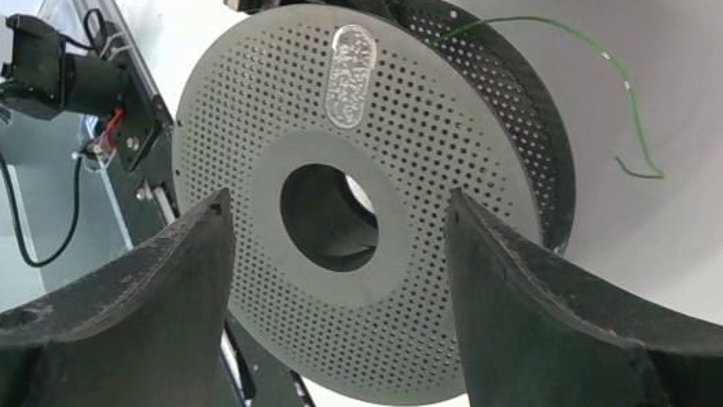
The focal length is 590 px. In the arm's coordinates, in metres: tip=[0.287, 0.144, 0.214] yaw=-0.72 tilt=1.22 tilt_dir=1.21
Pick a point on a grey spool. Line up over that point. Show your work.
Grey spool: pixel (338, 301)
Spot straight below the gripper: (623, 226)
Gap right in the picture ~ -0.100 m
Gap up in the picture ~ -0.036 m
Picture right, in the arm's axes = (cos(yaw), sin(yaw)) = (cos(-0.72), sin(-0.72)) = (0.752, -0.659)
Picture up, in the arm's axes = (-sin(yaw), cos(yaw)) = (0.659, 0.752)
Move = gap right * picture right + gap up * picture up = -0.100 * (0.752, -0.659) + (-0.036) * (0.659, 0.752) = (-0.099, 0.039) m
Target = tip + move = (0.287, 0.144) + (-0.099, 0.039) = (0.188, 0.183) m
Length of the move = sqrt((-0.099)**2 + 0.039**2) = 0.106 m
Lined up already (within 0.02 m)? 0.106 >= 0.02, so no
